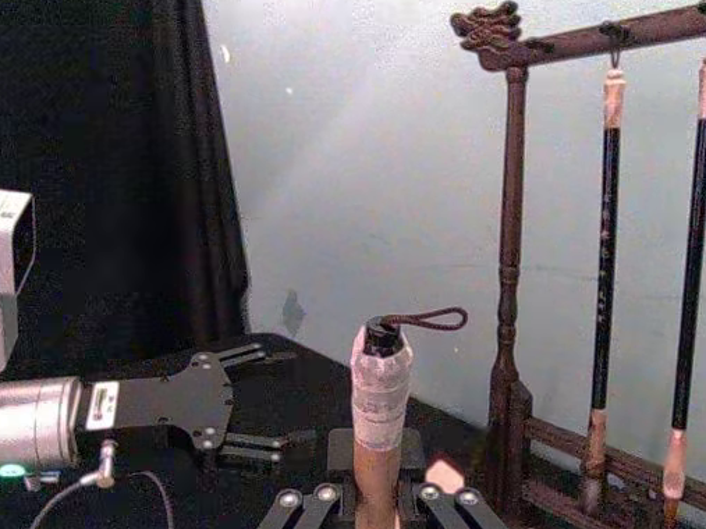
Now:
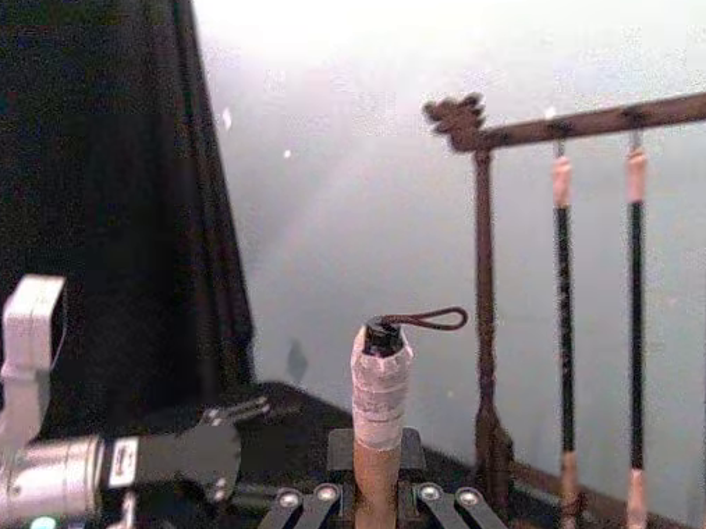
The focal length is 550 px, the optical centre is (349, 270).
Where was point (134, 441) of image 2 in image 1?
[115, 384]
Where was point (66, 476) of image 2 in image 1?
[36, 419]
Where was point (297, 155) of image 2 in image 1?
[301, 90]
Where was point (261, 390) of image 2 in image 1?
[254, 339]
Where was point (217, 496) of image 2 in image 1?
[206, 445]
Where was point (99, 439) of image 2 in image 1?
[75, 380]
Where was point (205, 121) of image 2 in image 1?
[202, 55]
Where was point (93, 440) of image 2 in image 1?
[69, 381]
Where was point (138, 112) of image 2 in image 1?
[130, 42]
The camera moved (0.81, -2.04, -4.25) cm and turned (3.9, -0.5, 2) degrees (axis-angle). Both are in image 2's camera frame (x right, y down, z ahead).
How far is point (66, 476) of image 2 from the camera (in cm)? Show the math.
In image 1: (36, 419)
Lens distortion: small
Corrected for the turn = (36, 419) rotated by (-3.9, 0.5, -2) degrees = (42, 470)
Shift in x = 42 - 66 = -24 px
Pixels from centre = 42 - 349 = -307 px
Depth = (focal length · move right - pixels from centre · move ahead) / shift = (550 · 0.81 - (-307) · (-4.25)) / (-24) = (445.5 - 1304.75) / (-24) = -859.25 / (-24) = 35.8 cm
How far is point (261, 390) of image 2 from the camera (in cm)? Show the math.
In image 1: (254, 339)
Lens distortion: small
Corrected for the turn = (254, 339) rotated by (-3.9, 0.5, -2) degrees = (261, 381)
Shift in y = 381 - 390 = -9 px, too small to triangulate
Estimated depth ≈ 91.2 cm
